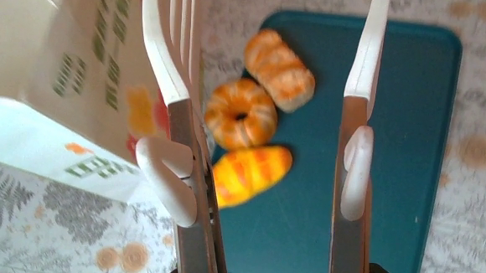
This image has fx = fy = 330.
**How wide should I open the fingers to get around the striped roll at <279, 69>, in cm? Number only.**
5.9

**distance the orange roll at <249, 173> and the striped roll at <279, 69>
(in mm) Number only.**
134

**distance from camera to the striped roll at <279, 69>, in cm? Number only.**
39.8

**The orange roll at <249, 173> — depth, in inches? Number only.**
14.9

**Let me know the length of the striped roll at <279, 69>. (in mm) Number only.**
111

